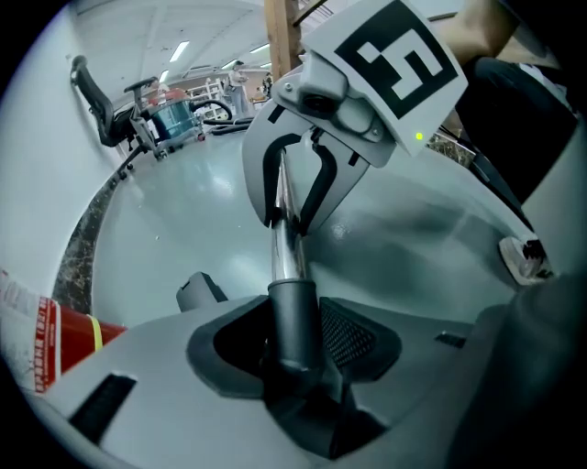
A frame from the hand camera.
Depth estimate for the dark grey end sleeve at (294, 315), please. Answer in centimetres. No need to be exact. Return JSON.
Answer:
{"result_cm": 8}
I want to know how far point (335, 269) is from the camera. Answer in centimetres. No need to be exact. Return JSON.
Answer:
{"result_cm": 17}
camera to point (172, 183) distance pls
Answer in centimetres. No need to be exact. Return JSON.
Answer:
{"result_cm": 38}
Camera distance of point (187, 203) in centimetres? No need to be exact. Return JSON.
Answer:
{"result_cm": 29}
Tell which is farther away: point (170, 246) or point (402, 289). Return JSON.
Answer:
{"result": "point (170, 246)"}
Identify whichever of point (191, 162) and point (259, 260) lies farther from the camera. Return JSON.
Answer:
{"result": "point (191, 162)"}
